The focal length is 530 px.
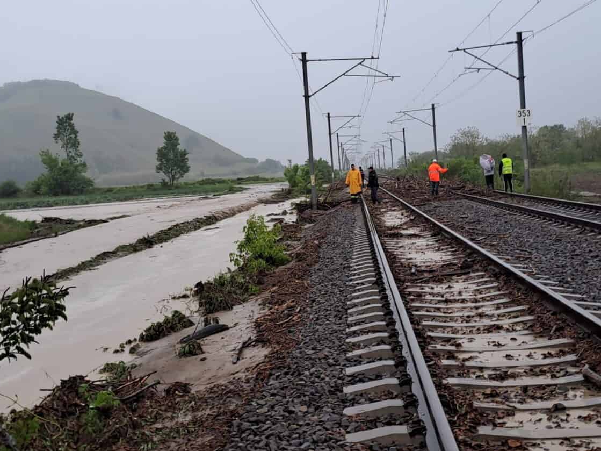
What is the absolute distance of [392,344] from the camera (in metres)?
5.06

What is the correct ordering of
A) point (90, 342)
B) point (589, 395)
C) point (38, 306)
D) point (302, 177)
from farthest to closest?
point (302, 177), point (90, 342), point (589, 395), point (38, 306)

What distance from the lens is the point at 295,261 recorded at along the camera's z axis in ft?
41.9

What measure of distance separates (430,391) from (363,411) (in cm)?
49

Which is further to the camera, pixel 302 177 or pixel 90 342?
pixel 302 177

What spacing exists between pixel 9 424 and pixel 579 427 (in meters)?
4.60

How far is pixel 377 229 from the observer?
15122 millimetres

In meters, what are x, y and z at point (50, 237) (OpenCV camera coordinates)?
(-12.31, 0.61, 26.34)

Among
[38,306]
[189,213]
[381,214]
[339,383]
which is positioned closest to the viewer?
[38,306]

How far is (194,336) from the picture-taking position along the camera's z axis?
294 inches

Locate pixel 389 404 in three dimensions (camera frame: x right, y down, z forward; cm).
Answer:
(63, 128, 380)

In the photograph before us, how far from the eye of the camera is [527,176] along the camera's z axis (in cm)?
2369

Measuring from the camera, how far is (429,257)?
10308 mm

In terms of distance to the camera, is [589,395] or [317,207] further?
[317,207]

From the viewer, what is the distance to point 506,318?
19.4 feet

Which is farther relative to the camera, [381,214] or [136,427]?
[381,214]

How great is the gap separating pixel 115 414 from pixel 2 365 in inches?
176

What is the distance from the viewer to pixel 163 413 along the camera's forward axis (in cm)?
470

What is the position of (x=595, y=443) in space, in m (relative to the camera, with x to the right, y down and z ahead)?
(1.77, 1.31, 3.18)

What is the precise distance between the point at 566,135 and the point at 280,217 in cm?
4798

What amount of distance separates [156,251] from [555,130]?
201 ft

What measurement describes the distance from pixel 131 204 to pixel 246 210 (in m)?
20.2

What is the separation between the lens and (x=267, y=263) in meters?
12.4
